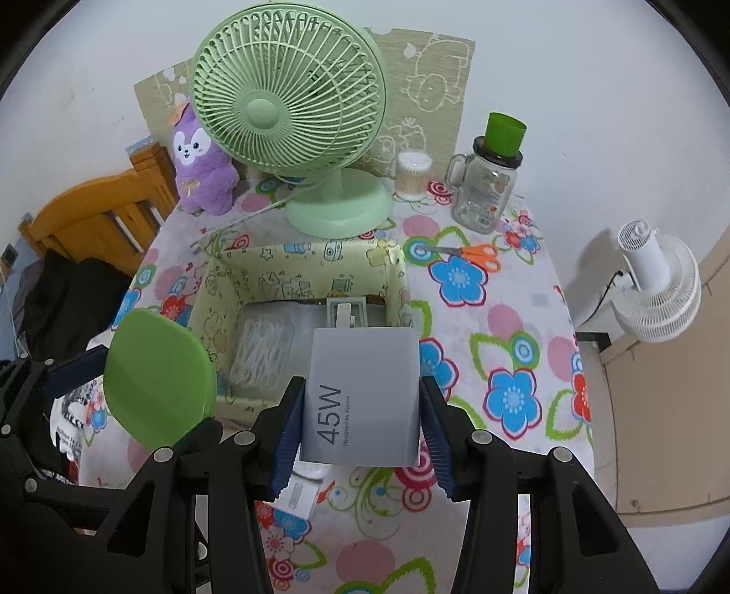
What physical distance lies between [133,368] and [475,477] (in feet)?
0.537

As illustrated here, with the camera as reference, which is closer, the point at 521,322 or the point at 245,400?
the point at 245,400

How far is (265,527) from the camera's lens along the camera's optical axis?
20.9 cm

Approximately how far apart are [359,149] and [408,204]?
19.5 cm

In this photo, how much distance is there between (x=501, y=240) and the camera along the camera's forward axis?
0.397m

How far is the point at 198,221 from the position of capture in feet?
1.409

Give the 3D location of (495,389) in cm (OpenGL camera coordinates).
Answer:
(14.8, -8.6, -28.1)

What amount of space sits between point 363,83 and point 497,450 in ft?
0.853

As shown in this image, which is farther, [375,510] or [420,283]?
[420,283]

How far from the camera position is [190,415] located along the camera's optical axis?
10.7 cm

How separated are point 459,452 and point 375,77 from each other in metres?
0.260

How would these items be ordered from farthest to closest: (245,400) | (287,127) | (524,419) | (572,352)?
(572,352), (524,419), (287,127), (245,400)

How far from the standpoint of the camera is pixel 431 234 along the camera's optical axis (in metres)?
0.399

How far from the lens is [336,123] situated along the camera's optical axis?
0.209m

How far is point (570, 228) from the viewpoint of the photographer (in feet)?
1.723

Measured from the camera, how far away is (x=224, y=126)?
214 mm

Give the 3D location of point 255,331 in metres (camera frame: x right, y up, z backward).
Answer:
(-0.116, -0.020, -0.290)

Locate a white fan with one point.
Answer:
(657,293)
